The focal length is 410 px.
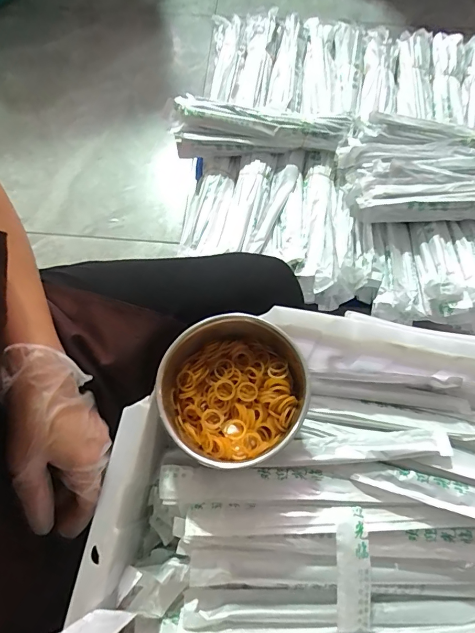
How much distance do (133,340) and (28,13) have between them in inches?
53.62

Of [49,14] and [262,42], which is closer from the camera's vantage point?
[262,42]

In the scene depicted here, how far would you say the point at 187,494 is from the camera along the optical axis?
0.38 metres

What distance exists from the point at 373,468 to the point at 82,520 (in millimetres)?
262

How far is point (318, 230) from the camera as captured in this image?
59.7 cm

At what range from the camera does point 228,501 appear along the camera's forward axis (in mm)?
378

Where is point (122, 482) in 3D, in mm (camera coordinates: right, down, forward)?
(-93, 136, 332)

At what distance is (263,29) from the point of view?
76.3 centimetres

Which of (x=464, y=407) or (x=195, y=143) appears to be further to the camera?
(x=195, y=143)

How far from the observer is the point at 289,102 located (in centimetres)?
70.4

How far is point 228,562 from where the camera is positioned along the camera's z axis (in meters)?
0.37

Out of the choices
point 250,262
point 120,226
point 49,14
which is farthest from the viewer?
point 49,14

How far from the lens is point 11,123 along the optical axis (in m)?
1.06

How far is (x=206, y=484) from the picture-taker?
0.38 metres

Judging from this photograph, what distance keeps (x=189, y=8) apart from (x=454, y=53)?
34.39 inches

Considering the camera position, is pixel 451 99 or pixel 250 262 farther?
pixel 451 99

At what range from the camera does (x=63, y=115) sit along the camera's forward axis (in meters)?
1.08

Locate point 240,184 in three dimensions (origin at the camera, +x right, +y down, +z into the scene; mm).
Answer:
(5, -208, 644)

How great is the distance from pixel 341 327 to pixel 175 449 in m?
0.21

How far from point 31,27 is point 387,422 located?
1.45m

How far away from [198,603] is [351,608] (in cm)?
13.8

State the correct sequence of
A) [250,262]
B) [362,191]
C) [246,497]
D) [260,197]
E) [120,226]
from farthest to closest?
[120,226], [260,197], [362,191], [250,262], [246,497]

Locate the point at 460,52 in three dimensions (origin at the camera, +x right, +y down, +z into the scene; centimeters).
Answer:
(40.2, -47.5, 73.4)
